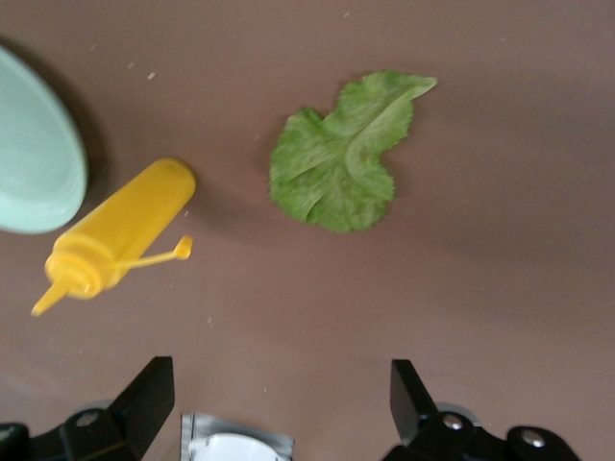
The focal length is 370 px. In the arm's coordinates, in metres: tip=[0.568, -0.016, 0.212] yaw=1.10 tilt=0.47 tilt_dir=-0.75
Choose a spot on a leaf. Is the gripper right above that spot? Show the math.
Leaf: at (330, 180)
Spot straight below the gripper: (327, 177)
Gap right in the image: about 0.002 m
Gap up in the image: about -0.002 m
Image right, in the arm's axes = (cos(yaw), sin(yaw)) = (cos(1.10), sin(1.10)) = (0.454, 0.891)
Image up, in the arm's axes = (-sin(yaw), cos(yaw)) = (-0.891, 0.454)
Move = gap right * image right + gap up * image up = 0.002 * (0.454, 0.891) + (-0.002) * (-0.891, 0.454) = (0.003, 0.001) m
Goal = tip + move = (0.568, -0.016) + (0.003, 0.001) = (0.571, -0.015) m
Length of the move = sqrt(0.003^2 + 0.001^2) = 0.003 m
Lined up (within 0.02 m)? 0.003 < 0.02, so yes
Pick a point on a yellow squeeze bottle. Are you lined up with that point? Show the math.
Yellow squeeze bottle: at (94, 254)
Spot straight below the gripper: (327, 177)
Gap right in the image: about -0.144 m
Gap up in the image: about -0.005 m
Image right, in the arm's axes = (cos(yaw), sin(yaw)) = (cos(1.10), sin(1.10)) = (0.454, 0.891)
Image up, in the arm's axes = (-sin(yaw), cos(yaw)) = (-0.891, 0.454)
Move = gap right * image right + gap up * image up = -0.144 * (0.454, 0.891) + (-0.005) * (-0.891, 0.454) = (-0.061, -0.131) m
Goal = tip + move = (0.568, -0.016) + (-0.061, -0.131) = (0.507, -0.147) m
Length of the move = sqrt((-0.061)^2 + (-0.131)^2) = 0.145 m
Lined up (within 0.02 m)? 0.145 >= 0.02, so no
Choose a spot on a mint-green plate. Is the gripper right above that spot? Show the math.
Mint-green plate: at (43, 170)
Spot straight below the gripper: (327, 177)
Gap right in the image: about -0.290 m
Gap up in the image: about -0.007 m
Image right, in the arm's axes = (cos(yaw), sin(yaw)) = (cos(1.10), sin(1.10)) = (0.454, 0.891)
Image up, in the arm's axes = (-sin(yaw), cos(yaw)) = (-0.891, 0.454)
Move = gap right * image right + gap up * image up = -0.290 * (0.454, 0.891) + (-0.007) * (-0.891, 0.454) = (-0.125, -0.262) m
Goal = tip + move = (0.568, -0.016) + (-0.125, -0.262) = (0.443, -0.278) m
Length of the move = sqrt((-0.125)^2 + (-0.262)^2) = 0.290 m
Lined up (within 0.02 m)? 0.290 >= 0.02, so no
